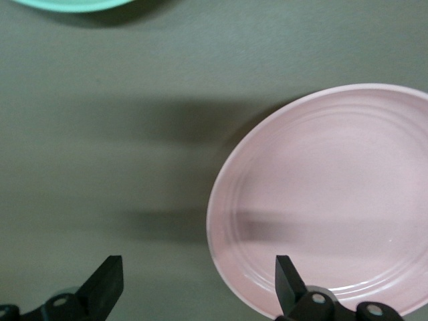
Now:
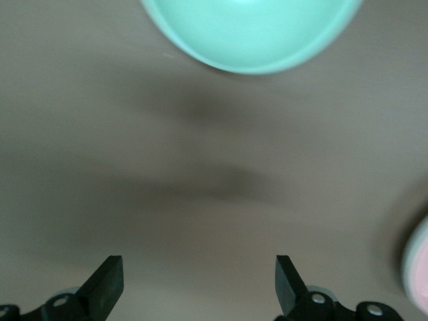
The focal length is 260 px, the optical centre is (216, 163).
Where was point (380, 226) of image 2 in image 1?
out of view
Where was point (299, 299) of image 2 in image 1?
on the gripper
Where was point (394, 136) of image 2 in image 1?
out of view
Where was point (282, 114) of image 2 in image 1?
out of view
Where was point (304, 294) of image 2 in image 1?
on the gripper
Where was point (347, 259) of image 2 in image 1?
out of view
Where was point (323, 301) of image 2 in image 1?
on the gripper
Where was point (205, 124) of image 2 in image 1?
out of view
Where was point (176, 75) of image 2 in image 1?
out of view
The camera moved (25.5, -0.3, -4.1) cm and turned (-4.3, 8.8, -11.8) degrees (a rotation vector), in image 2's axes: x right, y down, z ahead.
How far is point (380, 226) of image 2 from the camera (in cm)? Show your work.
In image 1: out of view, so can't triangulate
Depth ≈ 29.2 cm
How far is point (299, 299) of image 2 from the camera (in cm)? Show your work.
In image 1: it moves with the camera, so can't triangulate
Depth ≈ 10.8 cm
